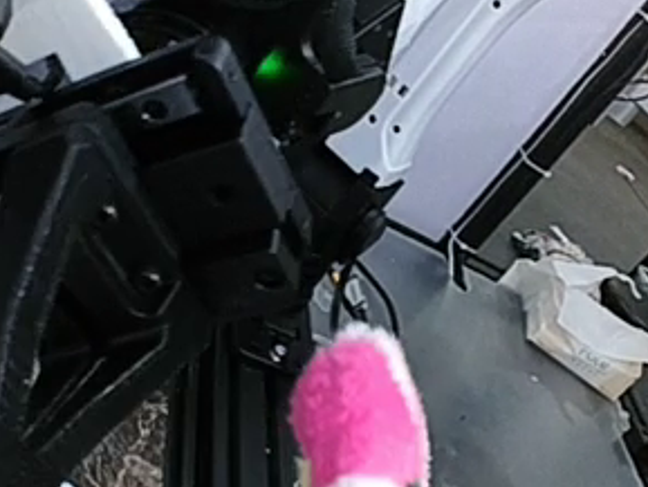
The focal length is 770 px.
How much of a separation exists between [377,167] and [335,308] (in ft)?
0.533

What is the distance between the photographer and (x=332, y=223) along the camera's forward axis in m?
0.574

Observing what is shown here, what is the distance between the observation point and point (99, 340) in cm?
18.0

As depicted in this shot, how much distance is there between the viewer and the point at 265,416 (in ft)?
1.734

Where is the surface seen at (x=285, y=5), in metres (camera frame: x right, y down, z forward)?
(-0.014, -0.083, 0.260)

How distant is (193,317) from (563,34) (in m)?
0.668

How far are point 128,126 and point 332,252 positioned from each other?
42.8 cm

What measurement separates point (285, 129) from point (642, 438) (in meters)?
0.698

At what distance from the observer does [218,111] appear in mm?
176

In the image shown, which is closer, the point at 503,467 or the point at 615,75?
the point at 503,467

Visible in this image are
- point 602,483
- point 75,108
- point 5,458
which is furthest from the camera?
point 602,483

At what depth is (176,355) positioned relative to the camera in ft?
0.599

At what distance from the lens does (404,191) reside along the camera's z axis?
86.1 centimetres

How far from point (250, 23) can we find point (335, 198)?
30.9 centimetres

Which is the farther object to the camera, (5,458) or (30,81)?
(30,81)

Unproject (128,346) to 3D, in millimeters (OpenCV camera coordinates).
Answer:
(-46, 24, 178)

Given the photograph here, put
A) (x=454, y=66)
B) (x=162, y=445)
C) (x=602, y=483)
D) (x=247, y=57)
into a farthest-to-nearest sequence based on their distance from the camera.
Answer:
(x=602, y=483)
(x=454, y=66)
(x=162, y=445)
(x=247, y=57)

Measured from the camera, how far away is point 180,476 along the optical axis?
446 millimetres

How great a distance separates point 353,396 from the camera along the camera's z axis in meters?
0.069

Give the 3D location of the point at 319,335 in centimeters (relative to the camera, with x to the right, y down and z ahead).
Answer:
(-0.4, 7.5, 62.7)

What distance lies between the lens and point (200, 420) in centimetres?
48.9

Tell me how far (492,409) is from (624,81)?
372mm
